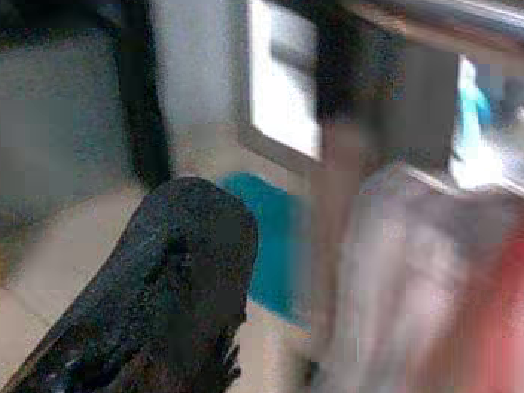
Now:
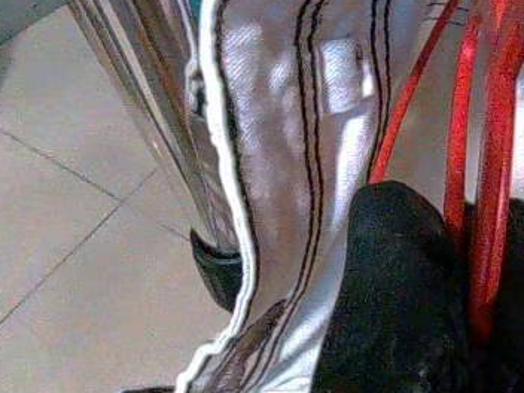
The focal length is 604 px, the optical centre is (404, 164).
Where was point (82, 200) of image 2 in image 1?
hidden
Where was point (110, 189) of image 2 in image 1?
hidden
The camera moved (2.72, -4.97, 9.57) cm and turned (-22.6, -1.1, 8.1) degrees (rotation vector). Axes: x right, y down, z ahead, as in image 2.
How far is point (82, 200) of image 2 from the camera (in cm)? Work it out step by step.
Match in image 1: hidden, so can't triangulate
Depth by eye ≈ 96.6 cm
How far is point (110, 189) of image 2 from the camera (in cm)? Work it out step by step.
Match in image 1: hidden, so can't triangulate
Depth by eye ≈ 97.5 cm
